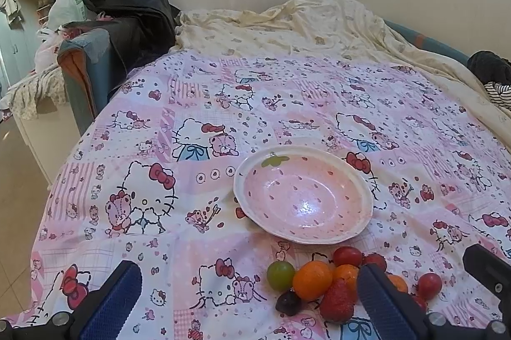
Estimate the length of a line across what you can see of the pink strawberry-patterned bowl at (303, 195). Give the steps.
Physical size: about 19.7 cm
Edge pixels: (236, 171), (370, 218)
Size in the image = sqrt((370 - 236)^2 + (218 - 171)^2) = 142 px
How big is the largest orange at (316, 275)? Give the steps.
Physical size: about 4.2 cm
Edge pixels: (297, 295), (328, 264)
Size in the image = sqrt((328 - 297)^2 + (295 - 264)^2) = 44 px
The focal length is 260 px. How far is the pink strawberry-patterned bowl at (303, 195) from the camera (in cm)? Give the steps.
Distance from the camera = focal length * physical size / size in the image = 260 * 19.7 / 142 = 36.1 cm
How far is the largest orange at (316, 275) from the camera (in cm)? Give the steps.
Distance from the camera = focal length * physical size / size in the image = 260 * 4.2 / 44 = 24.8 cm
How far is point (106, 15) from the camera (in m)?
0.821
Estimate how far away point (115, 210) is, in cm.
31.3
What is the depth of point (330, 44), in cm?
109.4
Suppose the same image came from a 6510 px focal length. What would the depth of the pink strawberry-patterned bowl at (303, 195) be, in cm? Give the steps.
Distance from the camera = focal length * physical size / size in the image = 6510 * 19.7 / 142 = 903.1 cm
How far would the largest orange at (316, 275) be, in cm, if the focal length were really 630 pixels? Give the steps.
Distance from the camera = focal length * physical size / size in the image = 630 * 4.2 / 44 = 60.1 cm
